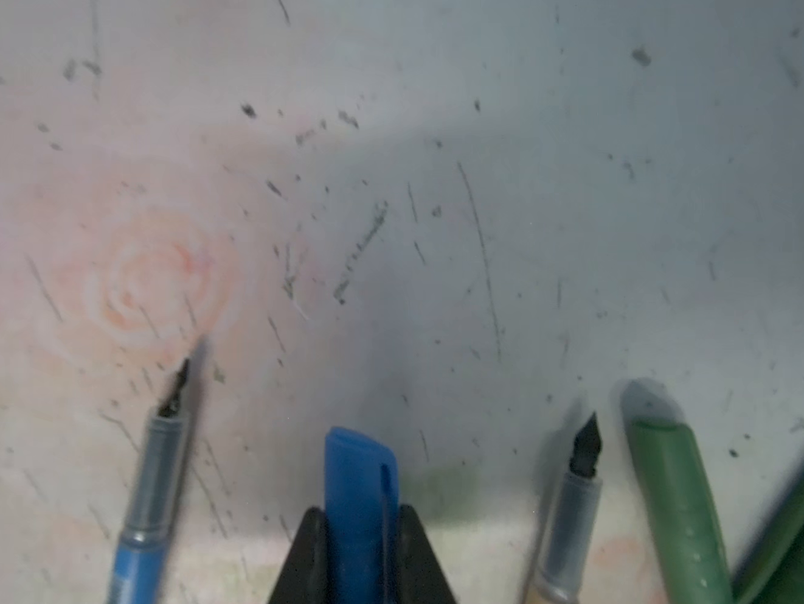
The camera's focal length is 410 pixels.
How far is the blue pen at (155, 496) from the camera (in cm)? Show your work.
Real size ~ 1.2 cm
Opposite edges: (132, 491), (179, 501)
Size in pixels = sqrt((179 - 132)**2 + (501 - 491)**2) = 48 px
Distance = focal length * real size / size in pixels = 410 * 1.2 / 48 = 10.2 cm
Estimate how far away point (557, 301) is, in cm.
11.3
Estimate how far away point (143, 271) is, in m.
0.110
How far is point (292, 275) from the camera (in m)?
0.111
